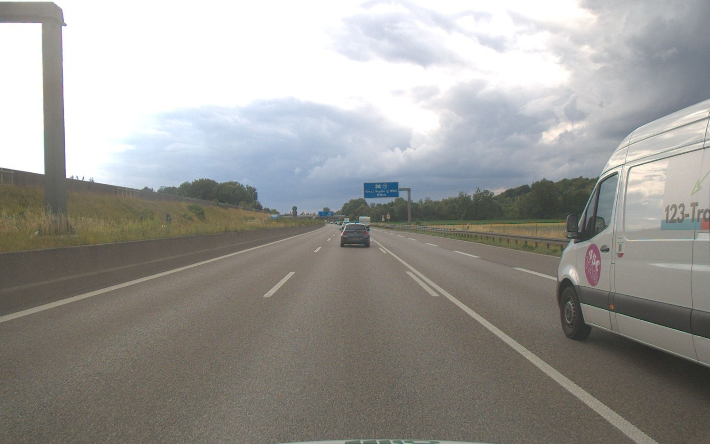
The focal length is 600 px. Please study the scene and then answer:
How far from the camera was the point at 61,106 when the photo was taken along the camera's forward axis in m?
16.8

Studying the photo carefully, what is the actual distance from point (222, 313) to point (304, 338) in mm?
2618

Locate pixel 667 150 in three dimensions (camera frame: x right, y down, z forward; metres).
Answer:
(3.06, -0.65, 5.95)

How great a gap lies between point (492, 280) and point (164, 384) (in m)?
11.4

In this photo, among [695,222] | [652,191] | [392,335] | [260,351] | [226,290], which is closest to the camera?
[695,222]

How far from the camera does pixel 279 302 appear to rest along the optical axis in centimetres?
1127

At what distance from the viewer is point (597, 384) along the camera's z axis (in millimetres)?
5650

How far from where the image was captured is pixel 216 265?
21.0 m

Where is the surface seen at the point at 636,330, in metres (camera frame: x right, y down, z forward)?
(2.94, 1.13, 6.36)

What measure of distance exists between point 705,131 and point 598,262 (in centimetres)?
227

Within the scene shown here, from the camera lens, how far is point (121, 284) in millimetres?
14253

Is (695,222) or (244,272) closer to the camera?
(695,222)

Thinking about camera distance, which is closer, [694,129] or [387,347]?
[694,129]

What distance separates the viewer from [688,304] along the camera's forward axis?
5351mm

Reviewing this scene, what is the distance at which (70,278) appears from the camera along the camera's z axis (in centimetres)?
1283

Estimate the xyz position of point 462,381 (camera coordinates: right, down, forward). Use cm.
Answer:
(99, 152, 584)

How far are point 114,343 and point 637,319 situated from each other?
616cm

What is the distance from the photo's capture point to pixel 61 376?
5882mm

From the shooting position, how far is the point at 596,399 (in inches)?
204

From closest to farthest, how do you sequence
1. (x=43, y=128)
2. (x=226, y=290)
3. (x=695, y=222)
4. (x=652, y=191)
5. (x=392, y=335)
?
(x=695, y=222) → (x=652, y=191) → (x=392, y=335) → (x=226, y=290) → (x=43, y=128)

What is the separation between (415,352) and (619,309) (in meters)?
2.35

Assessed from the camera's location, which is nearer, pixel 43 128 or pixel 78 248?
pixel 78 248

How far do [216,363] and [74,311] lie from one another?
16.0 ft
